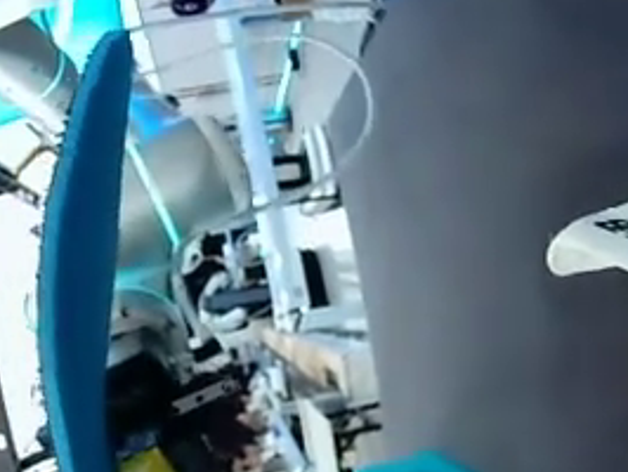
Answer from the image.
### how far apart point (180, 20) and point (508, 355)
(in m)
1.40

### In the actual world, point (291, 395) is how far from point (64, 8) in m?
3.56

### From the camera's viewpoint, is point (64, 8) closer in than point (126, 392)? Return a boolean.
False

